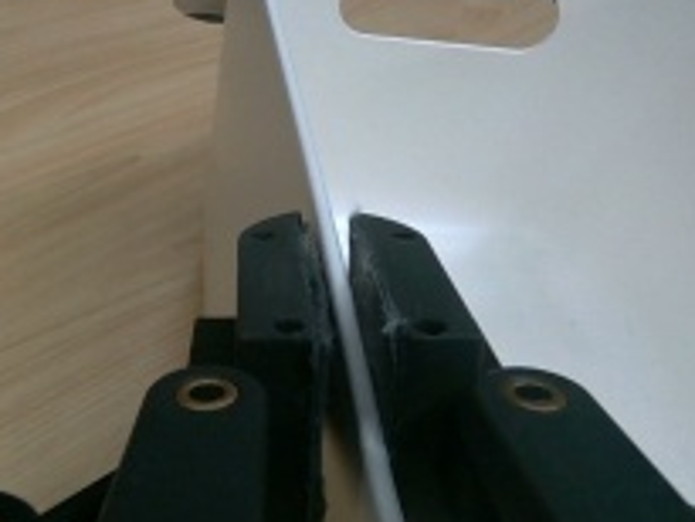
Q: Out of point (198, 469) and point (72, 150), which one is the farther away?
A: point (72, 150)
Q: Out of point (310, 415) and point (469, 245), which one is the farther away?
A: point (469, 245)
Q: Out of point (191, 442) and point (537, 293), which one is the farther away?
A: point (537, 293)
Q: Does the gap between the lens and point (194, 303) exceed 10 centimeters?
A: Yes.
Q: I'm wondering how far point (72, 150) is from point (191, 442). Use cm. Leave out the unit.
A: 29.5
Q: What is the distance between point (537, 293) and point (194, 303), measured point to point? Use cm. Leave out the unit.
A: 13.8
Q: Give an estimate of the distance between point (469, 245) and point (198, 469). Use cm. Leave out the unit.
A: 26.8
